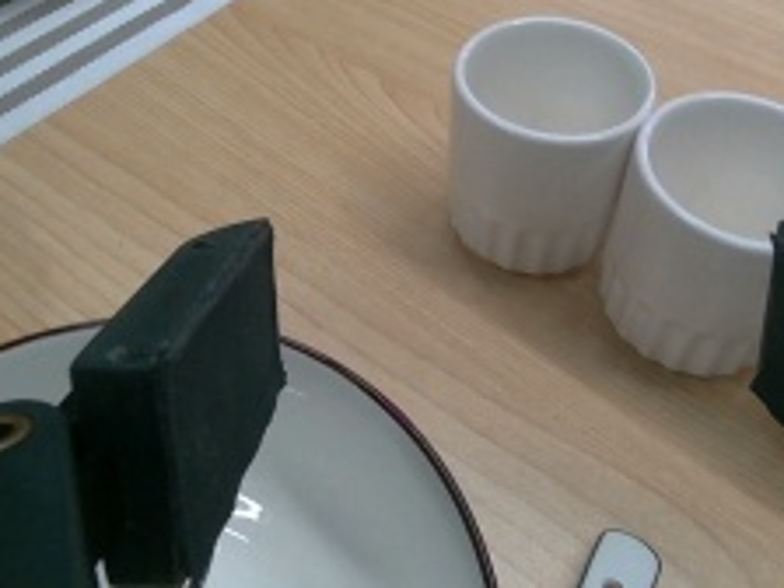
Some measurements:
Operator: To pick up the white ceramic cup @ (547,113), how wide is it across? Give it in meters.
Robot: 0.05
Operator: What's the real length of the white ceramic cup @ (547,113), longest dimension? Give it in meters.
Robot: 0.08
